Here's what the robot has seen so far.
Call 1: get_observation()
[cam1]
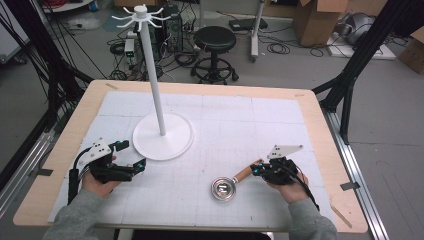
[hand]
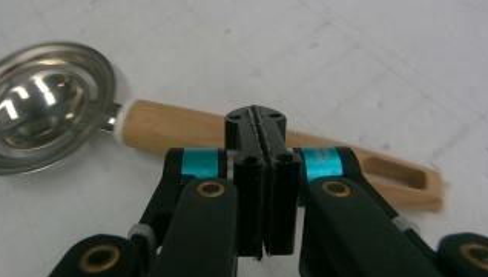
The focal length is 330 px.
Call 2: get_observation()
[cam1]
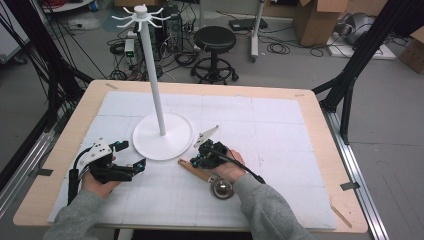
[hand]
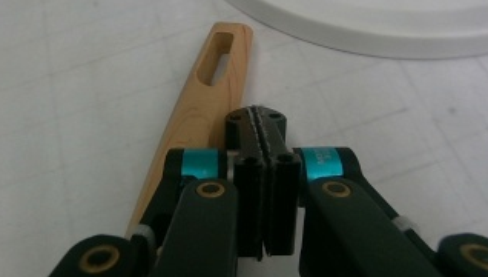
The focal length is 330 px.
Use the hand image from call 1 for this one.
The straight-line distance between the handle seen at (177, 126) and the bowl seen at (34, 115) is 74mm.
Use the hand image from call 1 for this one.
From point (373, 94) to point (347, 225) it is 104mm.
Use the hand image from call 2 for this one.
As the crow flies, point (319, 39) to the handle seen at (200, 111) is 59mm.
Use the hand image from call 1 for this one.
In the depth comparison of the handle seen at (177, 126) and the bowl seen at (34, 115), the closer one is the handle.
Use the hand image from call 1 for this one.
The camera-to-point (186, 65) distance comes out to 162mm.
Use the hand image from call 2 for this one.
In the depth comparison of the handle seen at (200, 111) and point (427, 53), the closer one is the handle seen at (200, 111).
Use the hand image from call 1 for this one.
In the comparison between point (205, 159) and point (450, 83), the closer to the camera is point (205, 159).
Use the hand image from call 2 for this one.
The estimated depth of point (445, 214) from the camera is 104mm.
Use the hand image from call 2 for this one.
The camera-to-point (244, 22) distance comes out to 131mm.
